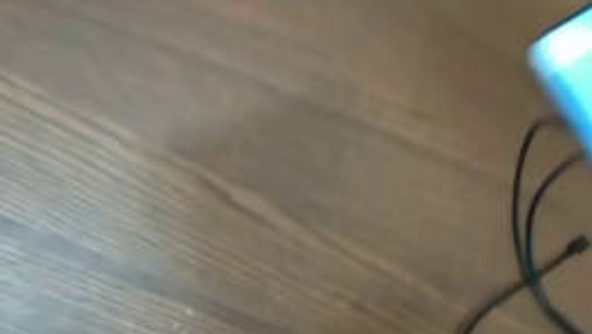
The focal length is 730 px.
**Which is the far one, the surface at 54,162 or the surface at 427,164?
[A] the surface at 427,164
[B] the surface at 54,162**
A

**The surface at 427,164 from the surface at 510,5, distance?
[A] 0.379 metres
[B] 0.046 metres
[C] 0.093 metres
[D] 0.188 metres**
D

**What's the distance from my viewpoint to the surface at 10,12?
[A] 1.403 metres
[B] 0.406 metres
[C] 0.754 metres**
B

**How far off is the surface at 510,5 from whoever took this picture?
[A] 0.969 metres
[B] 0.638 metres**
B

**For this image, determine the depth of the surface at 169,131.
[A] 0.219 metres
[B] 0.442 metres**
B

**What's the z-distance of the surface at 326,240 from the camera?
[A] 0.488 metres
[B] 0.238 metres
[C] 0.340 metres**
A

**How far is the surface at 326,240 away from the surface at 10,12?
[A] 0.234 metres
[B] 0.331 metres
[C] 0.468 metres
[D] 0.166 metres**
A

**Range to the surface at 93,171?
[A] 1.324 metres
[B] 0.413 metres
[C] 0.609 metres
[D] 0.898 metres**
B

